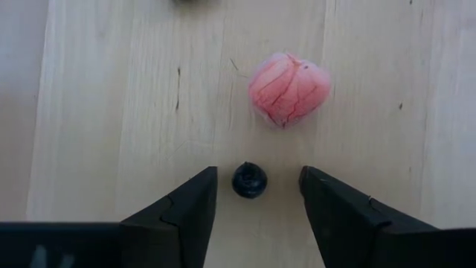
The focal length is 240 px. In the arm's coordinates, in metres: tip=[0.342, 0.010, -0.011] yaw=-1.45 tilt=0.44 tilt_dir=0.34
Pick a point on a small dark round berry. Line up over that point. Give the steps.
Small dark round berry: pixel (249, 179)
Going straight down, the gripper lands at: (262, 178)
Error right in the image: about -0.005 m
Error up in the image: about 0.001 m
Image right, in the arm's axes = (cos(yaw), sin(yaw)) = (cos(-1.45), sin(-1.45)) = (0.121, -0.993)
Image up, in the arm's axes = (-sin(yaw), cos(yaw)) = (0.993, 0.121)
Move = error right * image right + error up * image up = -0.005 * (0.121, -0.993) + 0.001 * (0.993, 0.121) = (0.000, 0.005) m
Target = tip + move = (0.342, 0.010) + (0.000, 0.005) = (0.342, 0.015) m
Distance to move = sqrt(0.000^2 + 0.005^2) = 0.005 m
Lined up to begin with (within 0.02 m)? 0.005 < 0.02, so yes
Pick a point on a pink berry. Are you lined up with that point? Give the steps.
Pink berry: pixel (289, 88)
Going straight down, the gripper lands at: (262, 178)
Error right in the image: about 0.011 m
Error up in the image: about 0.035 m
Image right, in the arm's axes = (cos(yaw), sin(yaw)) = (cos(-1.45), sin(-1.45)) = (0.121, -0.993)
Image up, in the arm's axes = (-sin(yaw), cos(yaw)) = (0.993, 0.121)
Move = error right * image right + error up * image up = 0.011 * (0.121, -0.993) + 0.035 * (0.993, 0.121) = (0.036, -0.007) m
Target = tip + move = (0.342, 0.010) + (0.036, -0.007) = (0.378, 0.003) m
Distance to move = sqrt(0.036^2 + (-0.007)^2) = 0.037 m
Lined up (within 0.02 m)? 0.037 >= 0.02, so no
